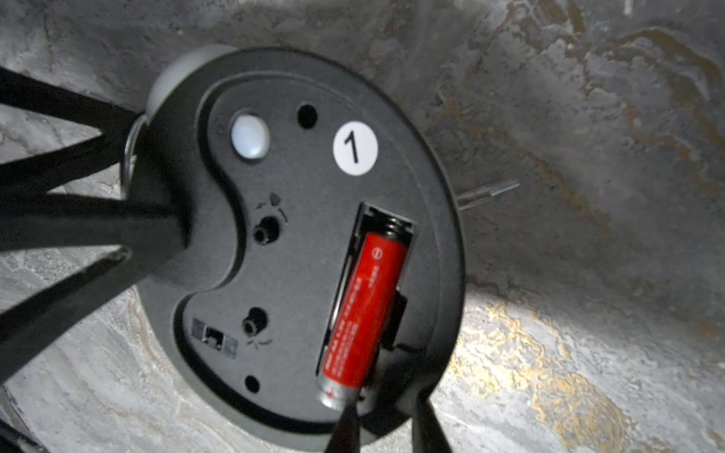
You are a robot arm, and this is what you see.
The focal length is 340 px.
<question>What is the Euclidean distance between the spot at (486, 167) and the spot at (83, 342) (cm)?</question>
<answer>approximately 27 cm</answer>
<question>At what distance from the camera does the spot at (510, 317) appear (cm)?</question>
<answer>approximately 13 cm</answer>
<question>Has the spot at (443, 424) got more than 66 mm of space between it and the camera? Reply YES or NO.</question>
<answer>YES</answer>
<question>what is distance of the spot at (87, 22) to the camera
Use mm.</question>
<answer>approximately 183 mm</answer>
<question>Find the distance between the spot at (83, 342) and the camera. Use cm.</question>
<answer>approximately 23 cm</answer>
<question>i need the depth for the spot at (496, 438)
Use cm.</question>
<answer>approximately 14 cm</answer>
